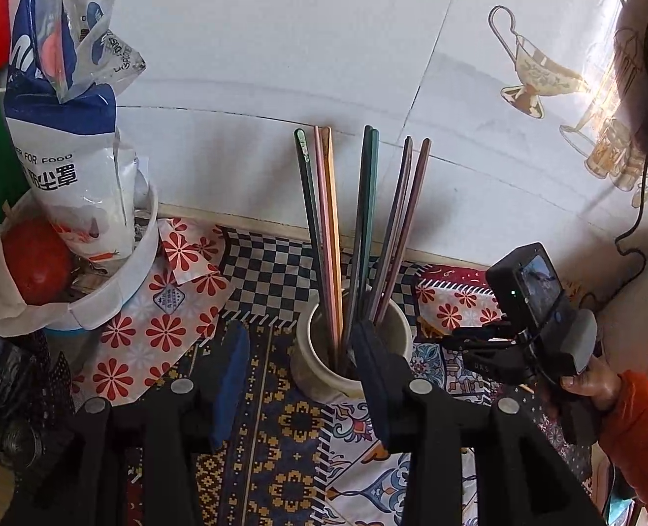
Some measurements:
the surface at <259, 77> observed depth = 21.0 centimetres
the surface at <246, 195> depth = 31.3 centimetres
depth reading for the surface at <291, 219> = 33.9 centimetres
